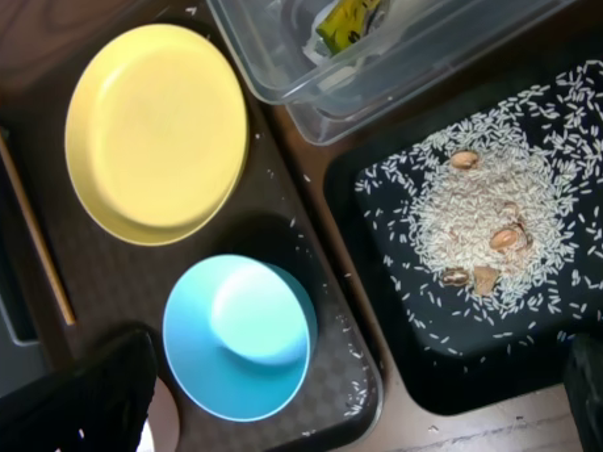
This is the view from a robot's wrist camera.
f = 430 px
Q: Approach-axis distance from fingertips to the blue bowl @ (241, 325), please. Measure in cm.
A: 20.9 centimetres
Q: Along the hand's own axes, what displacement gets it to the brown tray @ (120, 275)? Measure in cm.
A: left by 21.7 centimetres, down by 14.2 centimetres, forward by 25.7 centimetres
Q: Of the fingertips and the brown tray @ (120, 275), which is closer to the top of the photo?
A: the brown tray @ (120, 275)
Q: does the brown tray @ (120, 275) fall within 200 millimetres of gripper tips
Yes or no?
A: no
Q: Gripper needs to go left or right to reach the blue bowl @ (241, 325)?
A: left
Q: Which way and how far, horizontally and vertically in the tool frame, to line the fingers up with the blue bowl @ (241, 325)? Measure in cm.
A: left by 9.5 centimetres, down by 15.8 centimetres
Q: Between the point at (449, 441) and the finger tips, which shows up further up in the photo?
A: the finger tips
